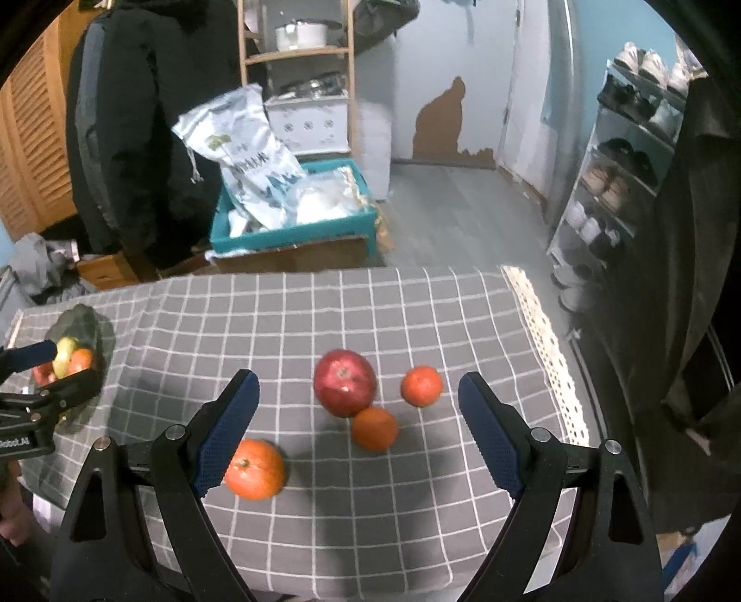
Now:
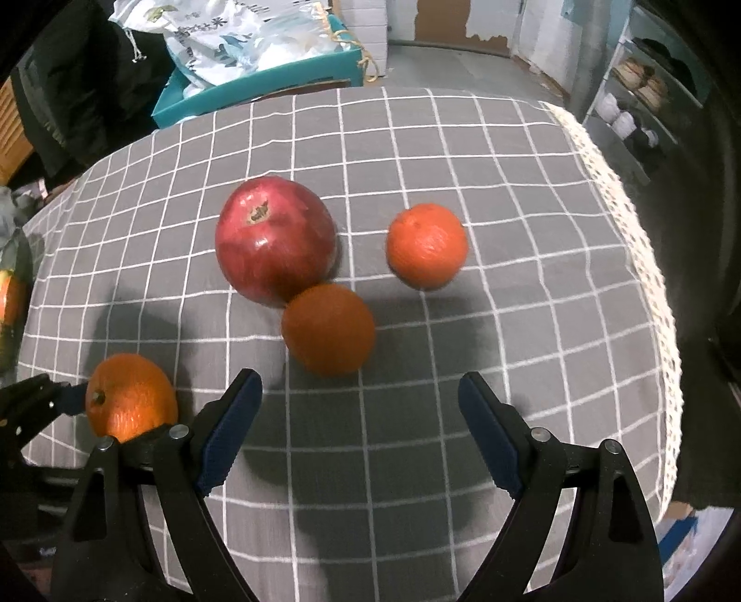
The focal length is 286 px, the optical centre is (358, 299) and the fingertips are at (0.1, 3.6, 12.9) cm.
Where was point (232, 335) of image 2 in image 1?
[315, 430]
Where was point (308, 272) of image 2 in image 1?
[366, 402]
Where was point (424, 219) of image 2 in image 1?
[421, 375]
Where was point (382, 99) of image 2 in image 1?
[397, 282]
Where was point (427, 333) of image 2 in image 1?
[421, 429]
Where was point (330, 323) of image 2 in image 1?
[378, 426]
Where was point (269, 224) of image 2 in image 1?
[351, 380]
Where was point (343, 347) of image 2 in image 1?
[382, 438]
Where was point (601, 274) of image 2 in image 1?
[524, 389]
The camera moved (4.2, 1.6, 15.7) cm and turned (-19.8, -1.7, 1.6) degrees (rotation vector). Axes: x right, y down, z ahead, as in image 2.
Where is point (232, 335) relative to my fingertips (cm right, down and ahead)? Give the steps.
In image 1: (315, 430)
Lens distortion: small
Without the rotation = (315, 430) rotated by (19.8, 1.7, -1.6) degrees = (329, 324)
Parallax in x = 329 − 232 = 97 px
Pixels from centre = 329 − 358 = -29 px
Depth = (focal length × move right − pixels from centre × move ahead) ÷ parallax = (286 × 4.2 − (-29) × 15.7) ÷ 97 = (1201.2 − (-455.3)) ÷ 97 = 1656.5 ÷ 97 = 17.1 cm
Right of the camera ≈ -8.1 cm
Down from the camera ≈ 2.3 cm
Offset = (right, down, depth) − fingertips = (-8.1, 2.3, 17.1) − (0.1, 3.6, 12.9) = (-8.2, -1.3, 4.2) cm
Between the fingers? no
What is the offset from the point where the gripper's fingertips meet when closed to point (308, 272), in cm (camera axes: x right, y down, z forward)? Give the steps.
In image 1: (366, 402)
Lens distortion: small
Without the rotation = (366, 402) rotated by (19.8, 1.7, -1.6) degrees = (375, 299)
Parallax in x = 375 − 308 = 67 px
Pixels from centre = 375 − 358 = 17 px
Depth = (focal length × move right − pixels from centre × move ahead) ÷ parallax = (286 × 4.2 − 17 × 15.7) ÷ 67 = (1201.2 − 266.9) ÷ 67 = 934.3 ÷ 67 = 13.9 cm
Right of the camera = (x − centre x) × depth ÷ focal length = (308 − 358) × 13.9 ÷ 286 = -2.4 cm
Down from the camera = (y − centre y) × depth ÷ focal length = (272 − 299) × 13.9 ÷ 286 = -1.3 cm
Offset = (right, down, depth) − fingertips = (-2.4, -1.3, 13.9) − (0.1, 3.6, 12.9) = (-2.5, -4.9, 1.0) cm
Between the fingers? no
